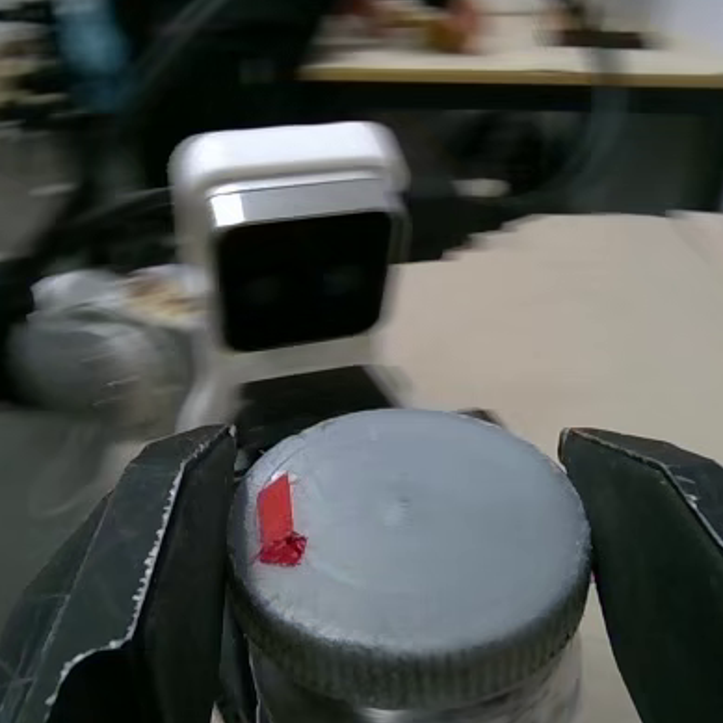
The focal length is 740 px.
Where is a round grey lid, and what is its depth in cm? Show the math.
Pixel: (430, 580)
Endpoints: (231, 558), (588, 558)
Size in pixels = 588 - 231 = 357 px
Actual size ≈ 4.1 cm
Distance from the camera = focal length × actual size / size in pixels = 740 × 4.1 / 357 = 8.5 cm
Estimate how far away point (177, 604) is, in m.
0.07
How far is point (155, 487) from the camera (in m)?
0.07
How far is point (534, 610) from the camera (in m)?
0.08
